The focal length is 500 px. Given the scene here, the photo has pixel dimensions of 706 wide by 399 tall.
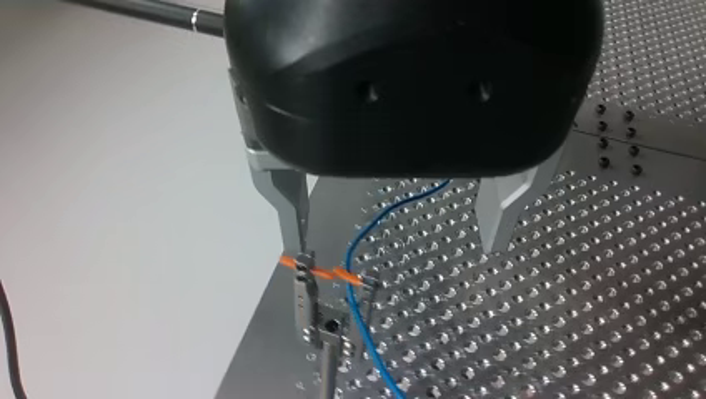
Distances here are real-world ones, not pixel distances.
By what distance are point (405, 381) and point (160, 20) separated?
0.580 meters

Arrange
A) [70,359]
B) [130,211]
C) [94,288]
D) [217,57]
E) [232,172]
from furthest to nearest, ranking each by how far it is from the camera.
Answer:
[217,57]
[232,172]
[130,211]
[94,288]
[70,359]

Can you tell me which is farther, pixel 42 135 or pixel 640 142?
pixel 640 142

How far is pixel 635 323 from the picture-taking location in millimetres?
375

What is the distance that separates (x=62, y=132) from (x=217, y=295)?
242mm

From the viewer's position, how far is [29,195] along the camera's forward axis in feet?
1.361

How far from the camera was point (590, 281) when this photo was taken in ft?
1.301

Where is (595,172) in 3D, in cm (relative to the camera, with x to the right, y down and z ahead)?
(22.5, -4.1, 48.4)

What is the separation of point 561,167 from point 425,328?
0.760 feet

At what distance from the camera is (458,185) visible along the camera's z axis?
0.457 metres

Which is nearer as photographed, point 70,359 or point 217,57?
point 70,359

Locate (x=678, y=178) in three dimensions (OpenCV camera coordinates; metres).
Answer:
(0.306, -0.035, 0.486)

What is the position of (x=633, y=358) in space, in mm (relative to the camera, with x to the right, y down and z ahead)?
(192, 100, 355)

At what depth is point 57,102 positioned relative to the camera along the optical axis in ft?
1.641

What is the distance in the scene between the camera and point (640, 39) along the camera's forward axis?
66.5 centimetres

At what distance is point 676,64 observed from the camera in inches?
24.81

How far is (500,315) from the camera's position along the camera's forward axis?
0.370 metres

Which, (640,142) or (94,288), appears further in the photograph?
(640,142)

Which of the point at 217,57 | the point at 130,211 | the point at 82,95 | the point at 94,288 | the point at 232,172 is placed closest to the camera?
the point at 94,288

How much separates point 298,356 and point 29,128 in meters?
0.344

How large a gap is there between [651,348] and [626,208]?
143 millimetres

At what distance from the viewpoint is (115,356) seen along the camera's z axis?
1.083 ft

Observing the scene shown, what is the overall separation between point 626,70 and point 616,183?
213 millimetres
